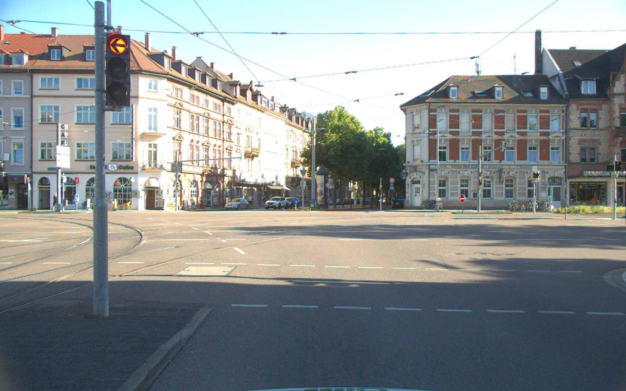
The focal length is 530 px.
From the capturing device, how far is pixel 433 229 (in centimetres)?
2152

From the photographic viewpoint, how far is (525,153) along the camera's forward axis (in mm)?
58146

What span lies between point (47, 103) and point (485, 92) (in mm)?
48401

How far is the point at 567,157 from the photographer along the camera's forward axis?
5814 centimetres

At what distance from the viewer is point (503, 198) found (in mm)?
57926

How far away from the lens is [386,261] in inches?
453

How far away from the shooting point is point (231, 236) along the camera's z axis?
1722 cm

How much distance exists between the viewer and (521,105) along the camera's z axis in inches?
2289

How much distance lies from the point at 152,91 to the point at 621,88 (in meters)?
51.5

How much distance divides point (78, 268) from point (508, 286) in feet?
25.6

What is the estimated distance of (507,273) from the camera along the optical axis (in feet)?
33.6

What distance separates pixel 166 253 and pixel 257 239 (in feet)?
13.6

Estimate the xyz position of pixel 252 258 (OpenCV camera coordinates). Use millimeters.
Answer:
(-1448, 1389, 11601)

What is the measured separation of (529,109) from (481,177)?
896 cm

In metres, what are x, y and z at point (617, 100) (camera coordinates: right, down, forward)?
(32.73, -9.61, 57.66)

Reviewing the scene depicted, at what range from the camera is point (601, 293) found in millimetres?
8391

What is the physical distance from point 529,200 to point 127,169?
4222 centimetres

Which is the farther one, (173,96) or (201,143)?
(201,143)

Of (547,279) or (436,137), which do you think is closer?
(547,279)

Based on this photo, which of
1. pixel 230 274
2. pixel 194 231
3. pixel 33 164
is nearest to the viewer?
pixel 230 274

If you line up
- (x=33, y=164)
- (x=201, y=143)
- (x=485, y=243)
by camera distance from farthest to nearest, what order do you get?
(x=201, y=143) → (x=33, y=164) → (x=485, y=243)

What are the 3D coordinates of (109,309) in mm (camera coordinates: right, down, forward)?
(-2443, 1303, 6155)

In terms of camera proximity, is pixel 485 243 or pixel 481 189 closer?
pixel 485 243
